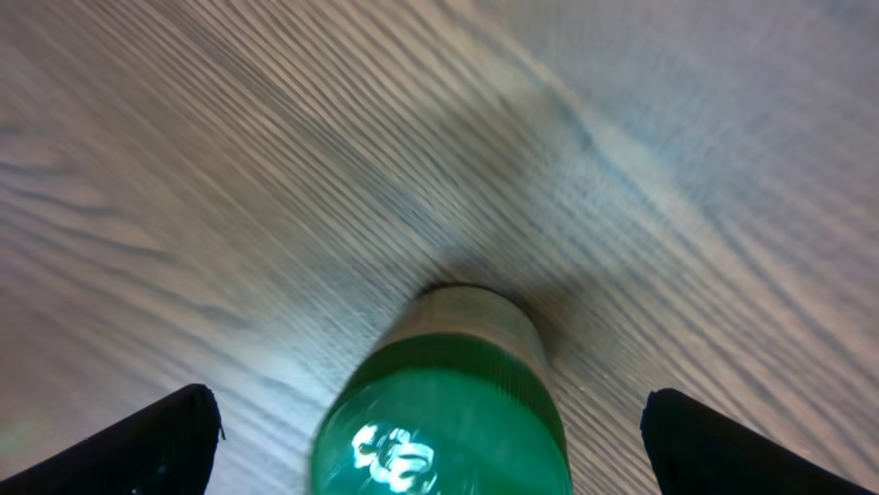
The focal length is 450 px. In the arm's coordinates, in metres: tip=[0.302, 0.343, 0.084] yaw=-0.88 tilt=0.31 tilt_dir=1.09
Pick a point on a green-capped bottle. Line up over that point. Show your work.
Green-capped bottle: pixel (441, 425)
Where the gripper would land: (438, 394)
Offset right in the picture: about 0.001 m
Offset up in the picture: about -0.005 m
Picture right, in the arm's axes = (cos(yaw), sin(yaw)) = (cos(-0.88), sin(-0.88)) = (0.637, -0.771)
Picture up, in the arm's axes = (-sin(yaw), cos(yaw)) = (0.771, 0.637)
Move = offset right * picture right + offset up * picture up = 0.001 * (0.637, -0.771) + (-0.005) * (0.771, 0.637) = (-0.003, -0.004) m
New position = tip + move = (0.302, 0.343) + (-0.003, -0.004) = (0.299, 0.339) m
Length of the move = sqrt((-0.003)^2 + (-0.004)^2) = 0.005 m
Lined up before moving (within 0.02 m)? 0.005 < 0.02, so yes
